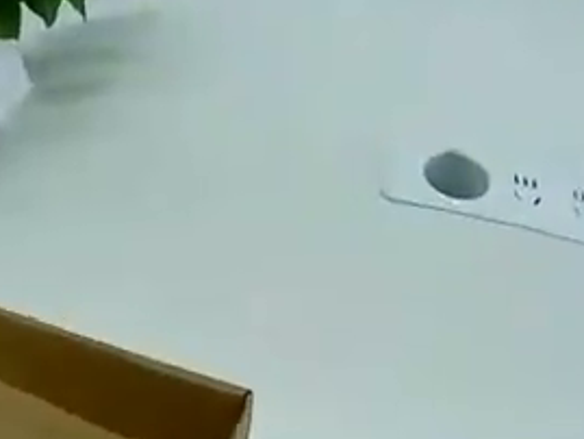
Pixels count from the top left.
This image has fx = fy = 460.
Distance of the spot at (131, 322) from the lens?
The camera is 21.5 cm from the spot at (131, 322).
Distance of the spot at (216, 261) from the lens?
The camera is 23.7 cm from the spot at (216, 261).
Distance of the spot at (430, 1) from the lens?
The camera is 47.0 cm from the spot at (430, 1).
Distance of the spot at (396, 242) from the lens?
The camera is 23.5 cm from the spot at (396, 242).
